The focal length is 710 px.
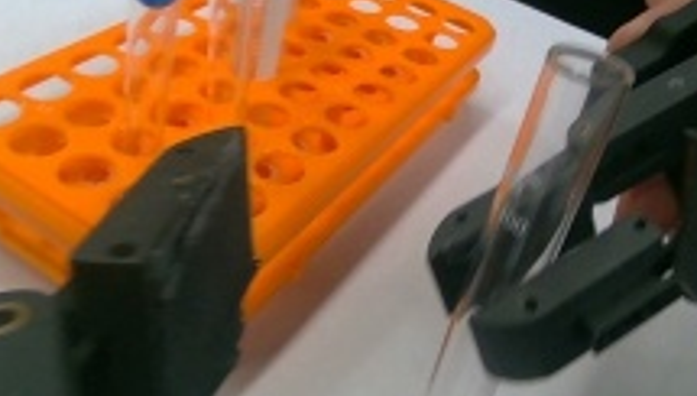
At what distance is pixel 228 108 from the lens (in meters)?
0.27

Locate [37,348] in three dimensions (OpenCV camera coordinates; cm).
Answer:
(-2.8, 1.4, 6.7)

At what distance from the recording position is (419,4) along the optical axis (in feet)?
1.21

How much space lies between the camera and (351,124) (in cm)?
29.0

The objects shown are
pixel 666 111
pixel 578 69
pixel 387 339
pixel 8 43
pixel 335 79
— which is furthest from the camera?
pixel 8 43

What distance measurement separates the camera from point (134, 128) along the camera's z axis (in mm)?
248

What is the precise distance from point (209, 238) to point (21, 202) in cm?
16.7

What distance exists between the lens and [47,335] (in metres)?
0.07

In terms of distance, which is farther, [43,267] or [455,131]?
[455,131]

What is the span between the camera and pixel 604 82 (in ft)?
0.35

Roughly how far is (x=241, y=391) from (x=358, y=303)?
0.06m

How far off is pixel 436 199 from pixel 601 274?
20.2cm

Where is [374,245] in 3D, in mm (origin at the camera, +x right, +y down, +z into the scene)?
(12, 20, 301)

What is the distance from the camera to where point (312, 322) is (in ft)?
0.87

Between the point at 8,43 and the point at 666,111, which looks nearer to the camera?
the point at 666,111

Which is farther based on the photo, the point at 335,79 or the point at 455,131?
the point at 455,131

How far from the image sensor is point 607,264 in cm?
12.9

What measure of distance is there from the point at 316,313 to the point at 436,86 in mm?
116

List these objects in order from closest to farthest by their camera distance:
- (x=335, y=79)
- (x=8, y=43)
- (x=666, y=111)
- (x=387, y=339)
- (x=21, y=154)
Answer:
(x=666, y=111)
(x=21, y=154)
(x=387, y=339)
(x=335, y=79)
(x=8, y=43)

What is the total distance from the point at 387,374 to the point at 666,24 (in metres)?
0.15

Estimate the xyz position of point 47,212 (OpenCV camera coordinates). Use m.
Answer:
(-0.092, 0.004, 0.222)

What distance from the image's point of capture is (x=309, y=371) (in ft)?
0.82

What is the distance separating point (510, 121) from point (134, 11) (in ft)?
0.78
